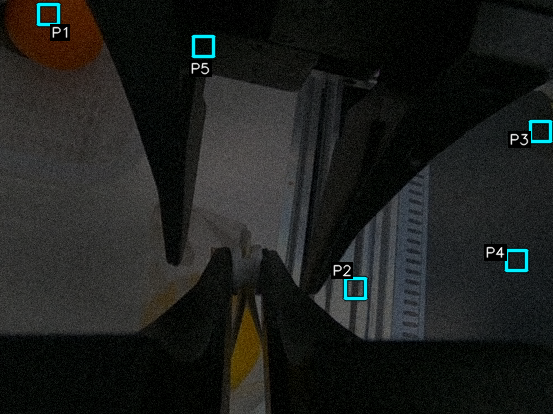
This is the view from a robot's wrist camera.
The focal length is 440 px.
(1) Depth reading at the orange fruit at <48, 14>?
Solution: Approx. 31.1 centimetres.
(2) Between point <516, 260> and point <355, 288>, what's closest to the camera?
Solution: Point <355, 288>.
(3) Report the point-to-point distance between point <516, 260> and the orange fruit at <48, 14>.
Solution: Approx. 54.3 centimetres.
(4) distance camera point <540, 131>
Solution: Approx. 59.8 centimetres.
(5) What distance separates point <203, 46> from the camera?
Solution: Approx. 14.9 centimetres.
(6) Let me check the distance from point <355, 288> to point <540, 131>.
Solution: Approx. 36.8 centimetres.
